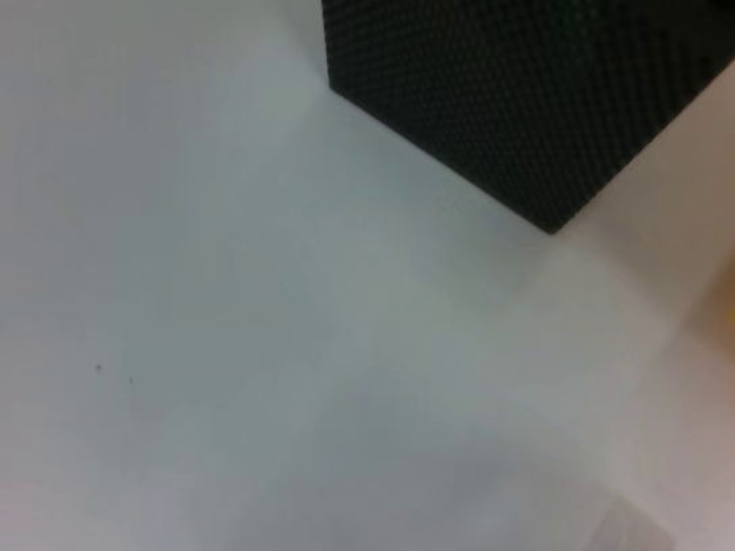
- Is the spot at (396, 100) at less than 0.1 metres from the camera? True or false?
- False.
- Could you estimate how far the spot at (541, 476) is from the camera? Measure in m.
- 0.198 metres.
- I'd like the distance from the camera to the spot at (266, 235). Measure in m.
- Approximately 0.208 metres.
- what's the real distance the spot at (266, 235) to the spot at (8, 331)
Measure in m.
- Somewhere around 0.068 metres.
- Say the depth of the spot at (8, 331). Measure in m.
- Roughly 0.203 metres.
